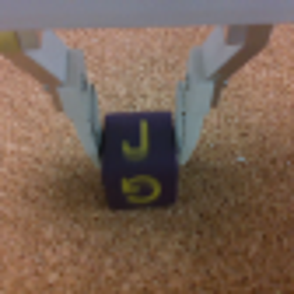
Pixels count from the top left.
- Is the purple block's width under 0.01 m?
= No
- If I'm looking through this camera, how far away is the purple block (m)?
= 0.164
